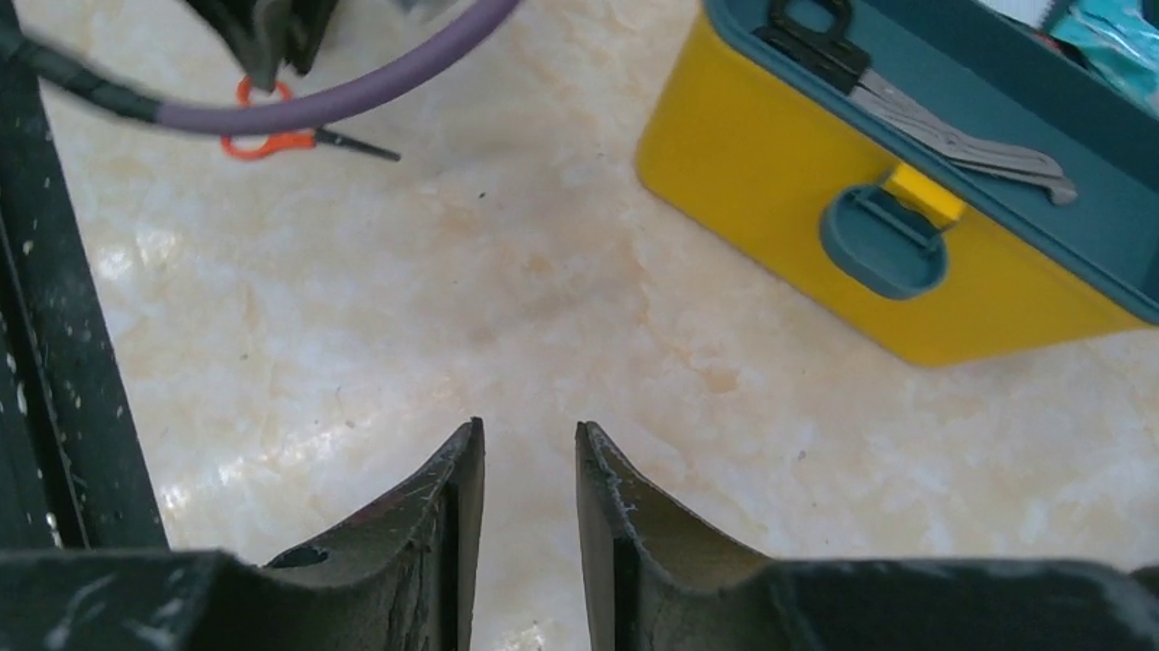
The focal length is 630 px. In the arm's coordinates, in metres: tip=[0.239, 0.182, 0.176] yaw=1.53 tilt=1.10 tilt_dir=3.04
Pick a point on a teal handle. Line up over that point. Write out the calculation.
Teal handle: at (884, 245)
Spot straight below the gripper: (490, 468)
Gap right in the image ≈ 0.139 m
Gap up in the image ≈ 0.079 m
Image right, in the arm's axes = (cos(yaw), sin(yaw)) = (cos(1.53), sin(1.53)) = (0.041, 0.999)
Image up, in the arm's axes = (-sin(yaw), cos(yaw)) = (-0.999, 0.041)
Move = gap right * image right + gap up * image up = 0.139 * (0.041, 0.999) + 0.079 * (-0.999, 0.041) = (-0.073, 0.142) m
Goal = tip + move = (0.239, 0.182) + (-0.073, 0.142) = (0.166, 0.324) m
Distance to move = sqrt((-0.073)^2 + 0.142^2) = 0.160 m
Lined up before the move (within 0.02 m)? 0.160 >= 0.02, so no
